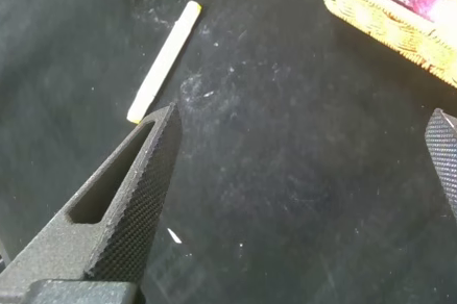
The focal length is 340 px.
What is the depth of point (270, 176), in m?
0.317
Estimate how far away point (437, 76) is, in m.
0.282
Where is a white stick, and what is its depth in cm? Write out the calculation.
Position in the image: (179, 33)
Edge pixels: (131, 121), (196, 3)
Size in pixels = √((196 − 131)² + (121 − 3)²) = 135 px
Physical size ≈ 15.5 cm
Depth = focal length × physical size / size in pixels = 340 × 15.5 / 135 = 39.0 cm
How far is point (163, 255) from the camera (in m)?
0.339
